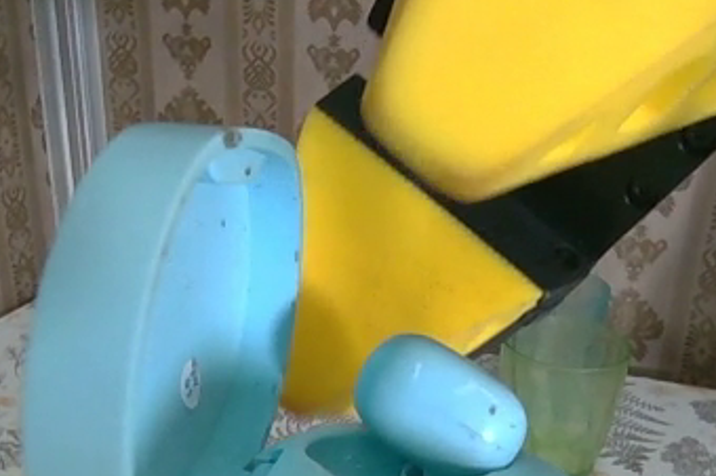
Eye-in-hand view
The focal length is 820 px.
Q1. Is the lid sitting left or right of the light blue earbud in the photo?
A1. left

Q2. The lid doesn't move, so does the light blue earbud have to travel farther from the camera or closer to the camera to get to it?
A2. closer

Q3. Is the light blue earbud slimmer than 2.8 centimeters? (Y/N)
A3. Y

